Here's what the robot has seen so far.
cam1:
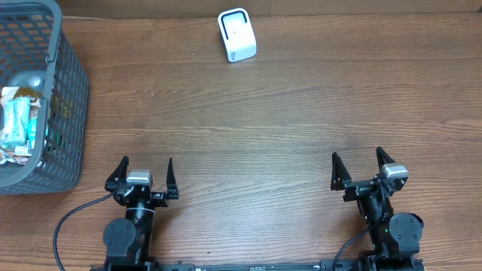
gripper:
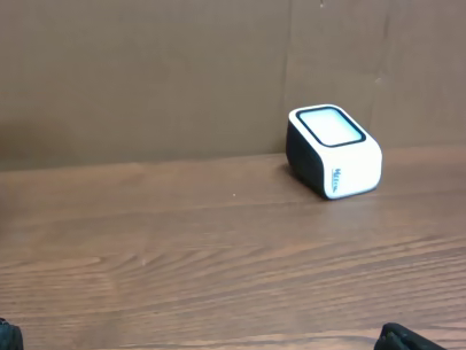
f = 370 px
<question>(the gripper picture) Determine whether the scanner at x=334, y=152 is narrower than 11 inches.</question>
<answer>yes</answer>
